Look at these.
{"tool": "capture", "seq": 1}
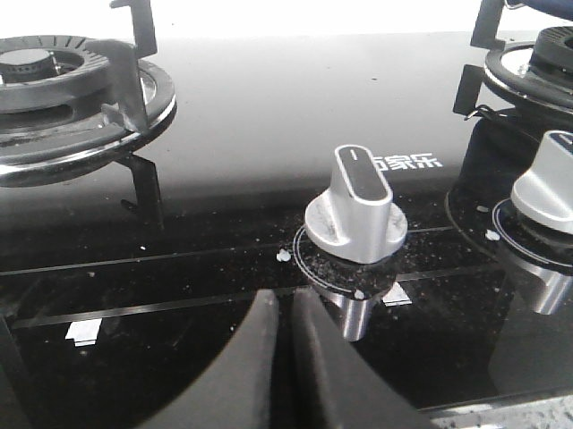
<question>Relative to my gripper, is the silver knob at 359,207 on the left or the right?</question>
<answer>right</answer>
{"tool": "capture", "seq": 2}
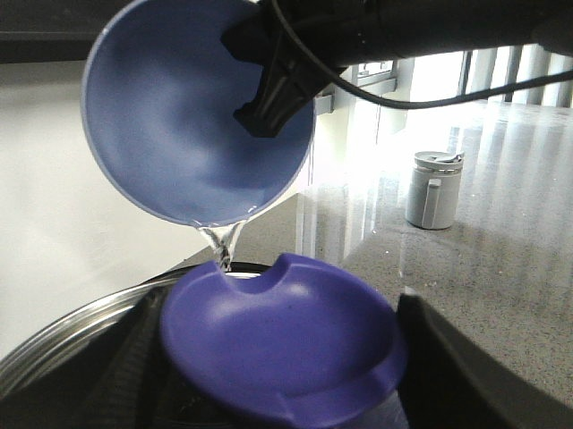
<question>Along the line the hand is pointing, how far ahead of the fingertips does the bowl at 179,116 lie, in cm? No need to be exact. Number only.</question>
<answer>21</answer>
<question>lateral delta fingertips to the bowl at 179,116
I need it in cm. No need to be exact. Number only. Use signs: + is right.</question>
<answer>-7</answer>
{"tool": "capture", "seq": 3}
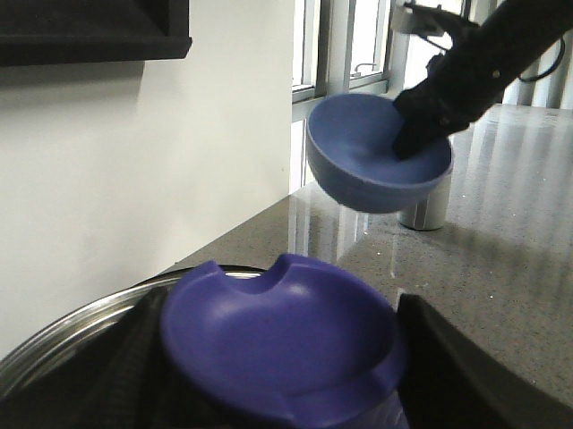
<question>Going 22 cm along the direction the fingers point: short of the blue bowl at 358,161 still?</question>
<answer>Yes</answer>
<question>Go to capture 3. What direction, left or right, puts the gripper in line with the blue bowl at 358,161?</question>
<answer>right</answer>
